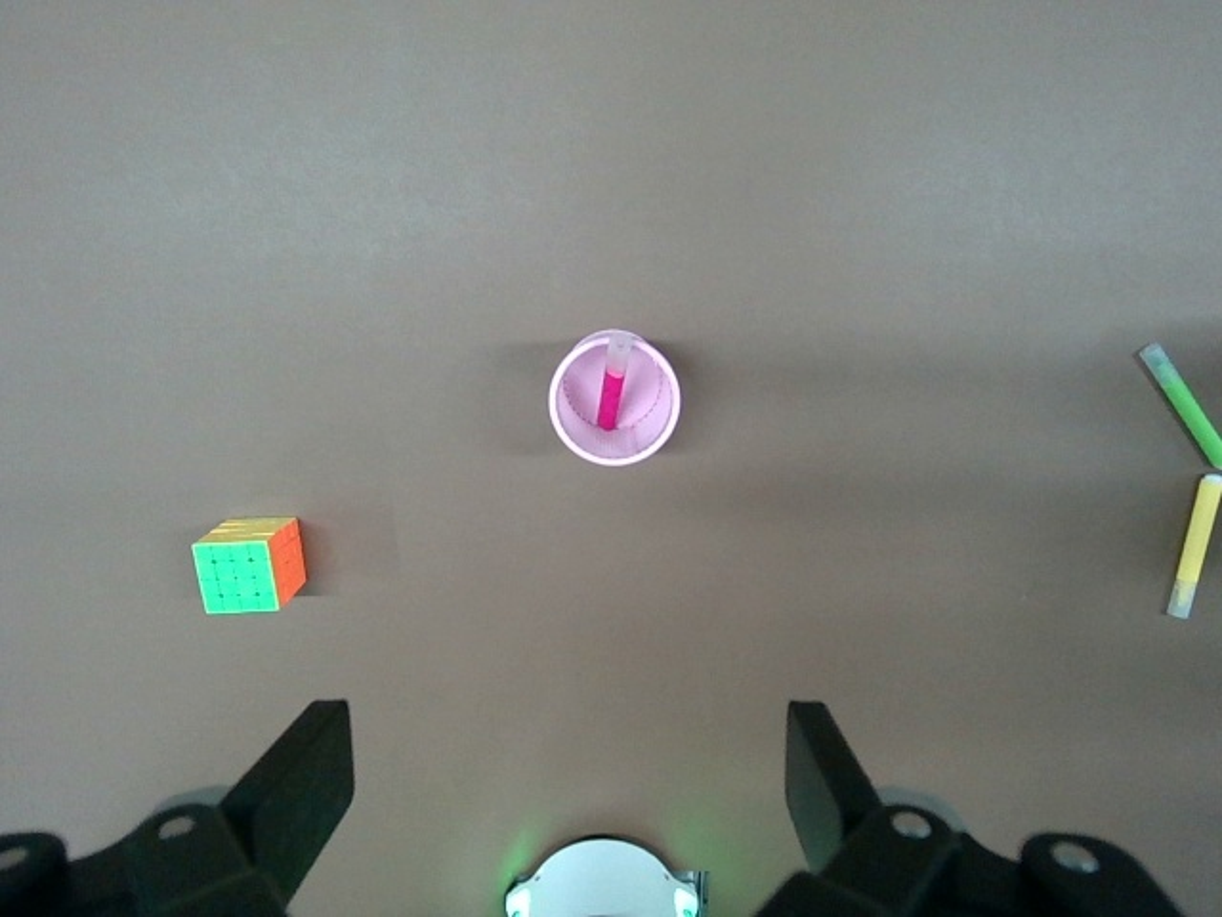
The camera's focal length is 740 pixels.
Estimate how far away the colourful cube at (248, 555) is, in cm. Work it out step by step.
Physical span ≈ 7.7 cm
Endpoints: (245, 520), (253, 612)
Span in the image = √((253 - 245)² + (612 - 520)²) = 92 px
Depth = focal length × physical span / span in the image = 740 × 7.7 / 92 = 61.9 cm
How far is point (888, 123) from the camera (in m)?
0.56
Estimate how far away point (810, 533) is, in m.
0.64
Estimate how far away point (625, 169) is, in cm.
56.3
